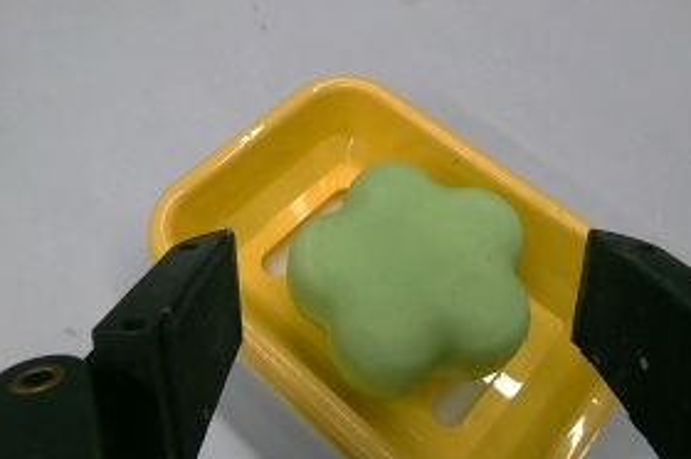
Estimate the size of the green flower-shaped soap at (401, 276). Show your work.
Actual size ≈ 6.0 cm
Opposite edges: (294, 300), (518, 251)
Size in the image = √((518 − 294)² + (300 − 251)²) = 229 px
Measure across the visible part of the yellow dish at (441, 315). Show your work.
Actual size ≈ 12.7 cm
Opposite edges: (246, 131), (583, 450)
Size in the image = √((583 − 246)² + (450 − 131)²) = 464 px
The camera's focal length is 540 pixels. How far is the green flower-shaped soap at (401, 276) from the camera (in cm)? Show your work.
Distance = focal length × actual size ÷ size in the image = 540 × 6.0 ÷ 229 = 14.1 cm
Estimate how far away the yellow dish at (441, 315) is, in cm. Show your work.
Distance = focal length × actual size ÷ size in the image = 540 × 12.7 ÷ 464 = 14.8 cm
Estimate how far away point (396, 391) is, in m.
0.129
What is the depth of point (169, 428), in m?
0.068
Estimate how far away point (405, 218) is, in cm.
14.1
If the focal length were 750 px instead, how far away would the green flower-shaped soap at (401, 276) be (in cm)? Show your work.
Distance = focal length × actual size ÷ size in the image = 750 × 6.0 ÷ 229 = 19.7 cm
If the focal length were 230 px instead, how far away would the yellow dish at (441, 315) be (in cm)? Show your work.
Distance = focal length × actual size ÷ size in the image = 230 × 12.7 ÷ 464 = 6.3 cm
